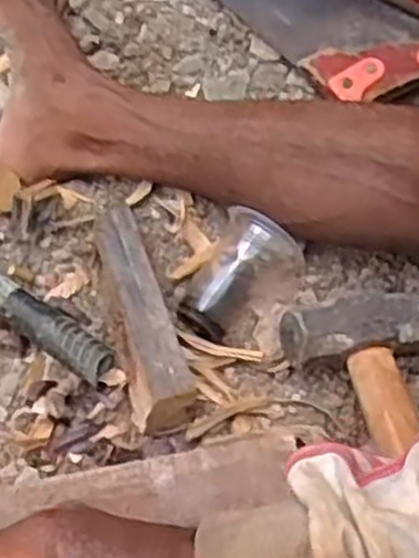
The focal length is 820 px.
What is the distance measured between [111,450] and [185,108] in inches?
10.63

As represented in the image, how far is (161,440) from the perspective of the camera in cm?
59.4

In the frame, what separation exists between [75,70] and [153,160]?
0.315ft

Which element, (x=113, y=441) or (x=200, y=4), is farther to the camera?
(x=200, y=4)

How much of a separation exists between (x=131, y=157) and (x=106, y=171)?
2.8 cm

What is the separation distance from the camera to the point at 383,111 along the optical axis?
0.580 meters

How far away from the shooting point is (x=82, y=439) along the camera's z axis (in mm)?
589

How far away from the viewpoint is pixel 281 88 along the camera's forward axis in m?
0.740

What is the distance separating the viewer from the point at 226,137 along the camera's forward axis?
627mm

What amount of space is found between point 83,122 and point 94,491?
293 mm

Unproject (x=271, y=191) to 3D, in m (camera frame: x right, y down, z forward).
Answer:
(0.047, -0.066, 0.614)

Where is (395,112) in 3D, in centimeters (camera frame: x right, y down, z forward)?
(13.2, -11.9, 57.5)

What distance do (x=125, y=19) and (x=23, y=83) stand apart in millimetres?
146

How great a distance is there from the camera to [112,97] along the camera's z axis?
2.158ft

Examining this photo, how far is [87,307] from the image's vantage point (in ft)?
2.139

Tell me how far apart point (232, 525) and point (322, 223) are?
0.280 meters

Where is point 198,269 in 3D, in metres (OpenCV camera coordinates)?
(-0.009, -0.008, 0.672)

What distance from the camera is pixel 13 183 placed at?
0.680m

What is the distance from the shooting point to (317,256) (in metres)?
0.685
